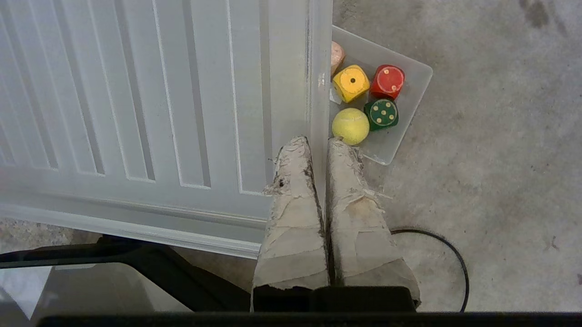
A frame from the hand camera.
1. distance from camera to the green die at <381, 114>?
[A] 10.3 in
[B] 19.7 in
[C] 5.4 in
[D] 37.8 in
[B]
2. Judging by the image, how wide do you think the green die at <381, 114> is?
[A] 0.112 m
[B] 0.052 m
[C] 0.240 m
[B]
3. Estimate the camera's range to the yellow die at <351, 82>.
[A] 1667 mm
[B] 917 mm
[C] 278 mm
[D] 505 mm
[D]
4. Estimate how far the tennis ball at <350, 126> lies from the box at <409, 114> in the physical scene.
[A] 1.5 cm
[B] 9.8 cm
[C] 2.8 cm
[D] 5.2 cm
[B]
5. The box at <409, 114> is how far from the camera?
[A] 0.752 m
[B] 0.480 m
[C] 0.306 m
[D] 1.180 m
[B]
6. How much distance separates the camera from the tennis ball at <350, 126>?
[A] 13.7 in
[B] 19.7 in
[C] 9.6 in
[B]
